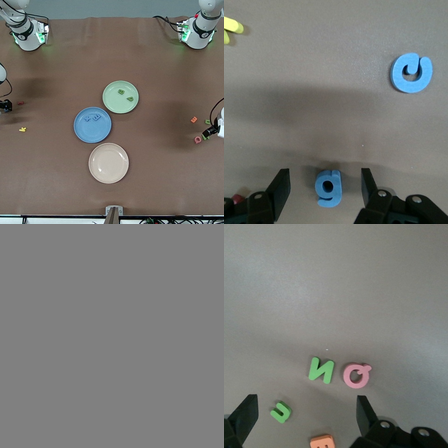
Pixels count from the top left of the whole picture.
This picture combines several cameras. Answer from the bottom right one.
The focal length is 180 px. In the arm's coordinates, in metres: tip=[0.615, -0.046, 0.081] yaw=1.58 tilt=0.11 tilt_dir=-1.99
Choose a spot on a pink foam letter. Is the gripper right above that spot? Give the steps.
Pink foam letter: at (356, 375)
Spot straight below the gripper: (317, 379)
Gap right in the image ≈ 0.054 m
Gap up in the image ≈ 0.007 m
Image right, in the arm's axes = (cos(yaw), sin(yaw)) = (cos(1.58), sin(1.58)) = (-0.009, 1.000)
Image up, in the arm's axes = (-sin(yaw), cos(yaw)) = (-1.000, -0.009)
Move = gap right × image right + gap up × image up = 0.054 × (-0.009, 1.000) + 0.007 × (-1.000, -0.009) = (-0.007, 0.054) m
Target = tip + move = (0.615, -0.046) + (-0.007, 0.054) = (0.608, 0.008) m
Distance to move = √((-0.007)² + 0.054²) = 0.054 m
Lined up (within 0.02 m)? 0.054 ≥ 0.02, so no
